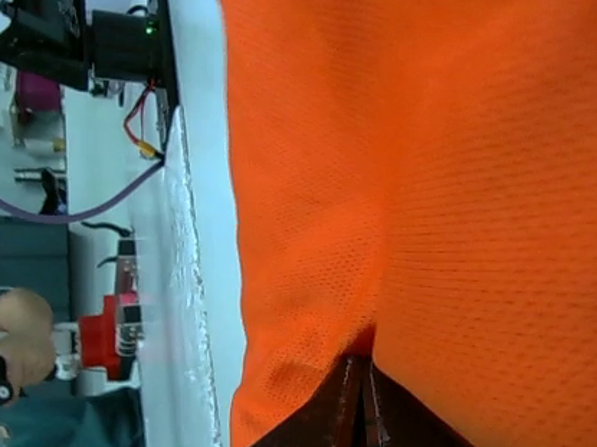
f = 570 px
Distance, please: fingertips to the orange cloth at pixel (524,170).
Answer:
I estimate 7.8cm.
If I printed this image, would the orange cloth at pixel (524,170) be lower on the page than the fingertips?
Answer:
No.
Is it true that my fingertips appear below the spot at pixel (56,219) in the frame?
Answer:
Yes.
